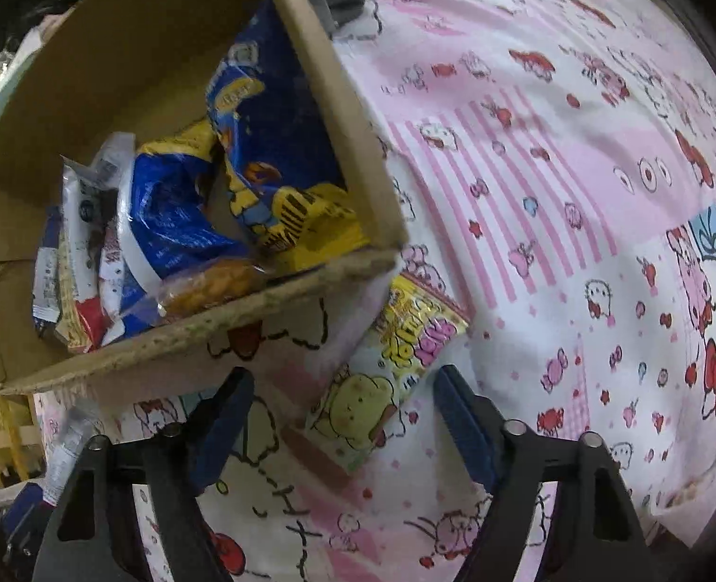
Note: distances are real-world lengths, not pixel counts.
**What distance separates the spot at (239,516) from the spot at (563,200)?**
roughly 231 mm

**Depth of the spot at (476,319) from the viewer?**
roughly 111 mm

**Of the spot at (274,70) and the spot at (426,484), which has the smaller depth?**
the spot at (274,70)

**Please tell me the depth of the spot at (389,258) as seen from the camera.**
roughly 34 mm

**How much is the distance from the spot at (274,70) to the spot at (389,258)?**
roughly 86 mm

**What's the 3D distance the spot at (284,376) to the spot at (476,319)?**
roughly 87 mm

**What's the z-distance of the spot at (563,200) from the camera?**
roughly 105 mm

